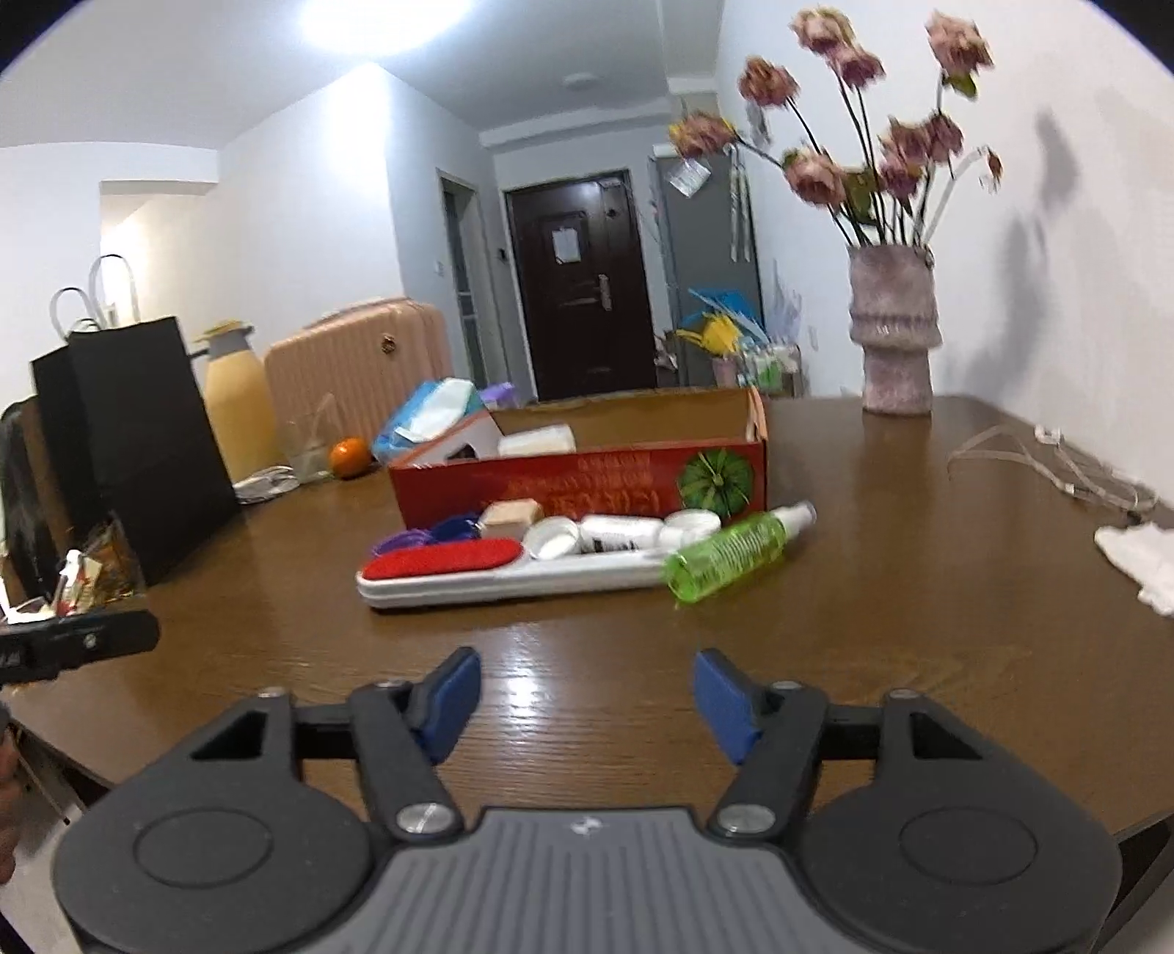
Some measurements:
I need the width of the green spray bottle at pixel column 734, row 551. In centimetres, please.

3.2 cm.

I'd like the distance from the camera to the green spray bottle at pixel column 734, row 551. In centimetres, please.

33.5 cm.

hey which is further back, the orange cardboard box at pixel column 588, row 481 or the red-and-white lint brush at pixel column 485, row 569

The orange cardboard box.

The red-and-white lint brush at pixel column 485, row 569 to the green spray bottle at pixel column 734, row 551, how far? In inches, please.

6.4 in.

